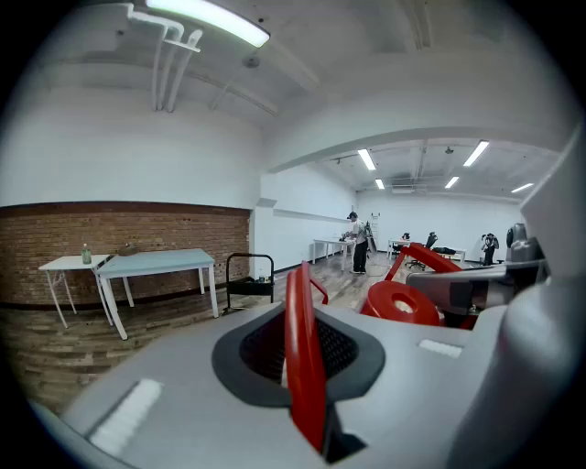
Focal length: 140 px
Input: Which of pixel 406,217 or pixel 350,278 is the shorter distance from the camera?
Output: Pixel 350,278
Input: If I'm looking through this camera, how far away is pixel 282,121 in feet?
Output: 6.4 feet
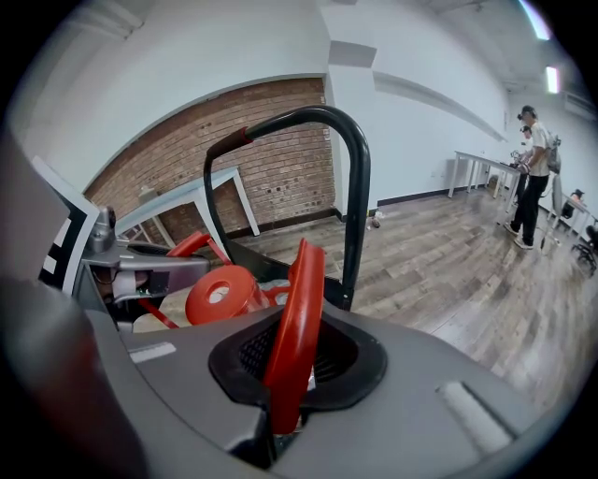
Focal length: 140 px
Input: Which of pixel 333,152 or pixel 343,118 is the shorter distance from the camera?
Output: Pixel 343,118
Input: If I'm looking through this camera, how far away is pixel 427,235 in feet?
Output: 3.4 feet
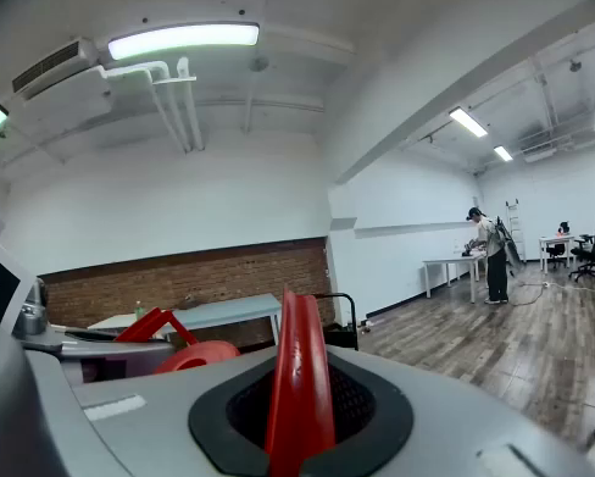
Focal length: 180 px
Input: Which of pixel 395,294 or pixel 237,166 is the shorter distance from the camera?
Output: Pixel 237,166
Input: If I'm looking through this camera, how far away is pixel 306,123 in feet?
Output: 8.2 feet
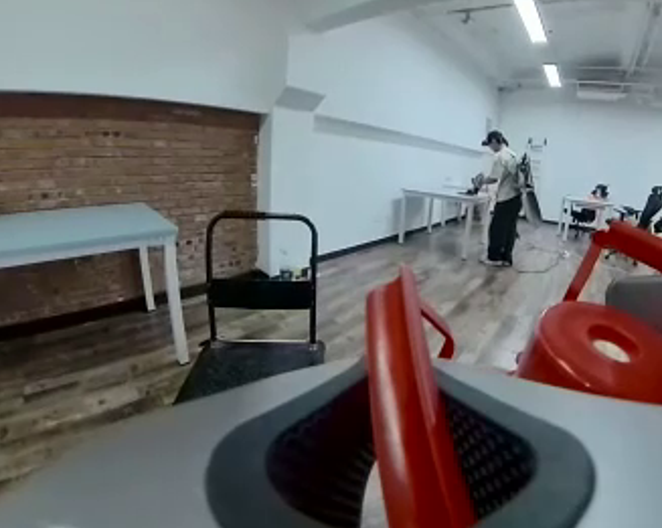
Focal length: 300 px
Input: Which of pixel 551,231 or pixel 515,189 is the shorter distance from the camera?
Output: Pixel 515,189
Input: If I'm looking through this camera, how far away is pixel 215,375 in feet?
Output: 4.0 feet
